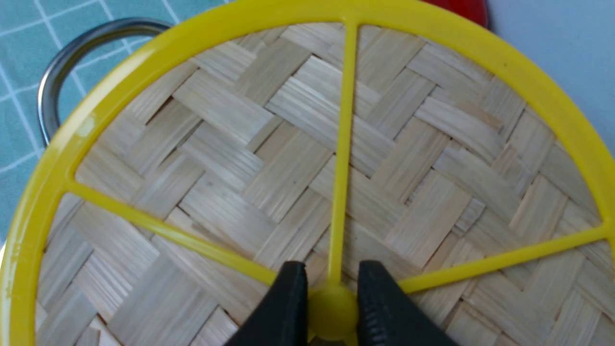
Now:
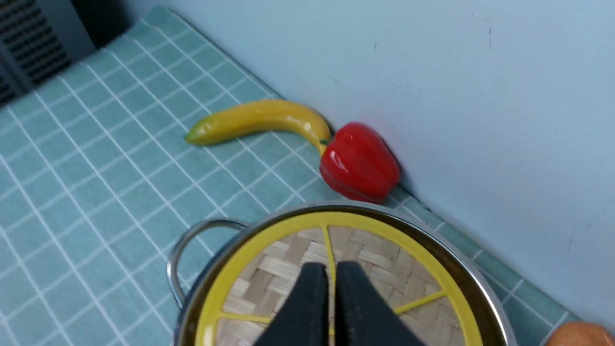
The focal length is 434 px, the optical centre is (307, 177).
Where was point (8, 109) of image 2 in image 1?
out of view
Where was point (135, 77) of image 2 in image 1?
out of view
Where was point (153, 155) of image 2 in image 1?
out of view
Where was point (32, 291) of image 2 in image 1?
out of view
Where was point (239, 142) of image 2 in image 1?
out of view
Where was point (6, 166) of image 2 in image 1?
out of view
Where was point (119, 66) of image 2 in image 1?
out of view
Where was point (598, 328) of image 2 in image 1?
out of view
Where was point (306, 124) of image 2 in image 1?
out of view
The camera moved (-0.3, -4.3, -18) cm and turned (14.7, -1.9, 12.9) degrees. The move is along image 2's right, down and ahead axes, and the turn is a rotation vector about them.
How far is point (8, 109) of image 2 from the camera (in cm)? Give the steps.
In image 1: out of view, so can't triangulate
Estimated depth ≈ 57.7 cm
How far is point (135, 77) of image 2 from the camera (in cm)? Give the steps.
In image 1: out of view, so can't triangulate
Estimated depth ≈ 61.4 cm
